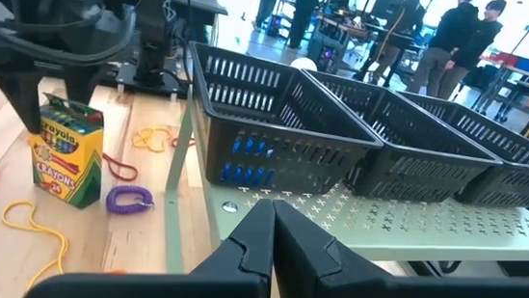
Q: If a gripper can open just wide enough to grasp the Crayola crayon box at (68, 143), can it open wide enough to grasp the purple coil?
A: Yes.
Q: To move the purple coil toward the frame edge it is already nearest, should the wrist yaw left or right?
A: Right.
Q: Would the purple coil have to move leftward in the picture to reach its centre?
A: No.
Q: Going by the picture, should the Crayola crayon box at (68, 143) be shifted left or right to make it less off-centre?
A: Right.
